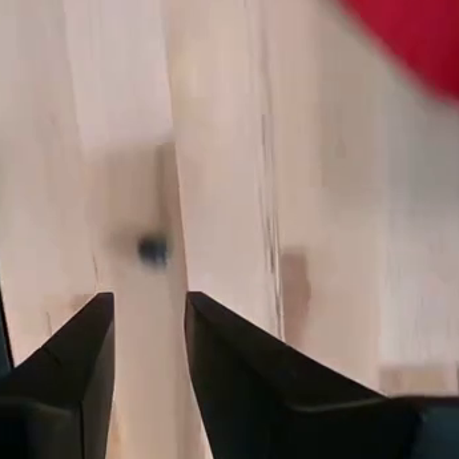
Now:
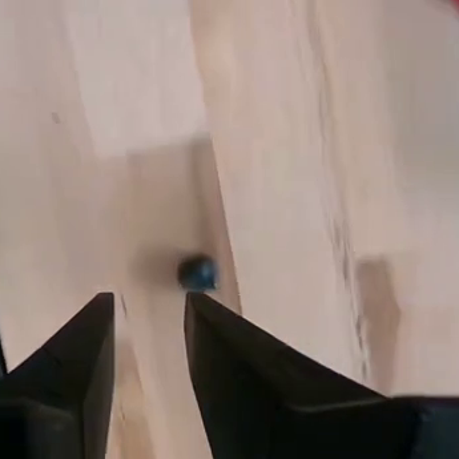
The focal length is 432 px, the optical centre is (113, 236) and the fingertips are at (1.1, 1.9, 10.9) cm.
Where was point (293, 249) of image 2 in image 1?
[232, 235]
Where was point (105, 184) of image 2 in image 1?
[88, 172]
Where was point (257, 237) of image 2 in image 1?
[204, 224]
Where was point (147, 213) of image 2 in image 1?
[118, 197]
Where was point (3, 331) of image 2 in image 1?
[0, 272]
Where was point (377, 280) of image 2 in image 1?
[296, 265]
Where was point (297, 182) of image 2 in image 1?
[240, 182]
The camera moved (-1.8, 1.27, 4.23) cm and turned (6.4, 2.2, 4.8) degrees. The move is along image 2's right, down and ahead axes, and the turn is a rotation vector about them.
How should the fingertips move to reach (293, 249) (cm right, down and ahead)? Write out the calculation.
In image 1: (232, 235)
Lens distortion: small
Without the rotation = (232, 235) rotated by (-6.4, -2.2, -4.8) degrees = (216, 274)
Shift in x = 216 - 293 = -77 px
Pixels from centre = 216 - 113 = 103 px
Depth = (focal length × move right - pixels from centre × move ahead) / shift = (432 × (-1.8) - 103 × 4.23) / (-77) = (-777.6 - 435.69) / (-77) = -1213.29 / (-77) = 15.8 cm
Right of the camera = (x - centre x) × depth / focal length = (293 - 113) × 15.8 / 432 = 6.6 cm
Down from the camera = (y - centre y) × depth / focal length = (249 - 236) × 15.8 / 432 = 0.5 cm
Offset = (right, down, depth) - fingertips = (6.6, 0.5, 15.8) - (1.1, 1.9, 10.9) = (5.5, -1.4, 4.9) cm
Would closing now pinch that exact spot? no
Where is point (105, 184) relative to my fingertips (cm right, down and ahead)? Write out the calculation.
In image 1: (88, 172)
Lens distortion: small
Without the rotation = (88, 172) rotated by (-6.4, -2.2, -4.8) degrees = (68, 224)
Shift in y = 224 - 184 = 40 px
Pixels from centre = 224 - 236 = -12 px
Depth = (focal length × move down - pixels from centre × move ahead) / shift = (432 × 1.27 - (-12) × 4.23) / 40 = (548.64 - (-50.76)) / 40 = 599.4 / 40 = 15.0 cm
Right of the camera = (x - centre x) × depth / focal length = (105 - 113) × 15.0 / 432 = -0.3 cm
Down from the camera = (y - centre y) × depth / focal length = (184 - 236) × 15.0 / 432 = -1.8 cm
Offset = (right, down, depth) - fingertips = (-0.3, -1.8, 15.0) - (1.1, 1.9, 10.9) = (-1.4, -3.7, 4.1) cm
Would closing now pinch that exact spot? no
